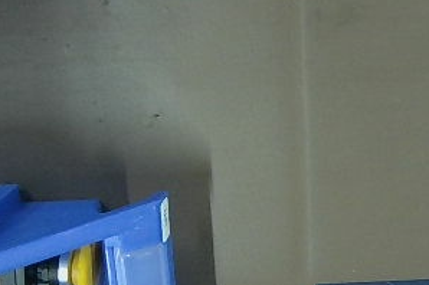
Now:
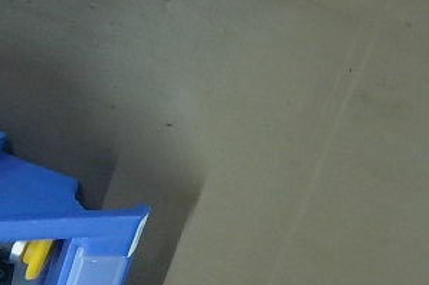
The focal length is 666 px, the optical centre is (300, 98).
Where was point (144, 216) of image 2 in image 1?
[163, 200]
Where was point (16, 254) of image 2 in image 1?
[64, 280]
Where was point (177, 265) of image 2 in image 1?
[220, 241]
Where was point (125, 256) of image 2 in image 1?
[162, 243]
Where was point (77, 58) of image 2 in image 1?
[51, 89]
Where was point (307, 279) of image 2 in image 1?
[342, 205]
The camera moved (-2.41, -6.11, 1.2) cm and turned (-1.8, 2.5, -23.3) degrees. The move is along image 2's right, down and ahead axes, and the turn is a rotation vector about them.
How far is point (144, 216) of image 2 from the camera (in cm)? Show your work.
Match in image 1: (163, 200)
Lens distortion: small
With the camera's turn undone = (163, 200) rotated by (1.8, -2.5, 23.3) degrees = (108, 112)
Shift in y = 112 − 216 = -104 px
Pixels from centre = 112 − 98 = 14 px
Depth = (focal length × move down − pixels from centre × move ahead) ÷ shift = (666 × (-6.11) − 14 × 1.2) ÷ (-104) = (-4069.26 − 16.8) ÷ (-104) = -4086.06 ÷ (-104) = 39.3 cm
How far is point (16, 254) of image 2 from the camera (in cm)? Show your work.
Match in image 1: (64, 280)
Lens distortion: small
With the camera's turn undone = (64, 280) rotated by (1.8, -2.5, 23.3) degrees = (-17, 146)
Shift in y = 146 − 254 = -108 px
Pixels from centre = 146 − 98 = 48 px
Depth = (focal length × move down − pixels from centre × move ahead) ÷ shift = (666 × (-6.11) − 48 × 1.2) ÷ (-108) = (-4069.26 − 57.6) ÷ (-108) = -4126.86 ÷ (-108) = 38.2 cm
